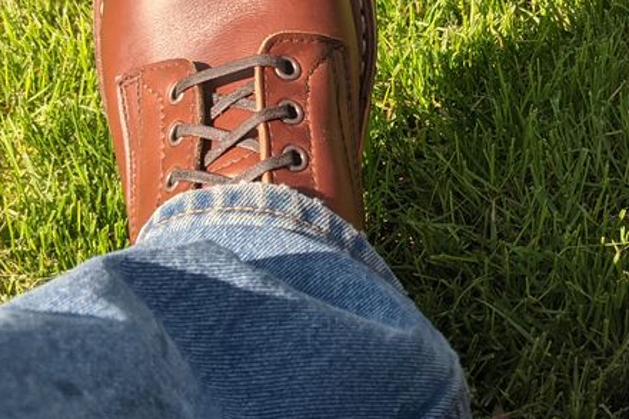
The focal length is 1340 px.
- distance from camera to the denim cuff at (256,216), in cm? No need to be exact. Leave out the unit.
= 46
- distance from camera to the surface at (616,107), in cm? No need to be exact. Leave out the unit.
= 58
- distance from camera to the surface at (598,190), in cm? No need to be exact. Leave out the unit.
= 55
- distance from camera to the surface at (476,47), in cm? No need to be exact. Leave out the unit.
= 59
- distance from camera to the surface at (82,43), in cm? No need to be exact. Leave out the unit.
= 59
- What's the straight distance from the surface at (476,47) over to the denim cuff at (256,216), in cm? No need to be exact. Leave out the unit.
= 16
- What's the straight distance from the surface at (598,190) over to the surface at (616,107), in cm? No need to be exact. Leave out the unit.
= 5
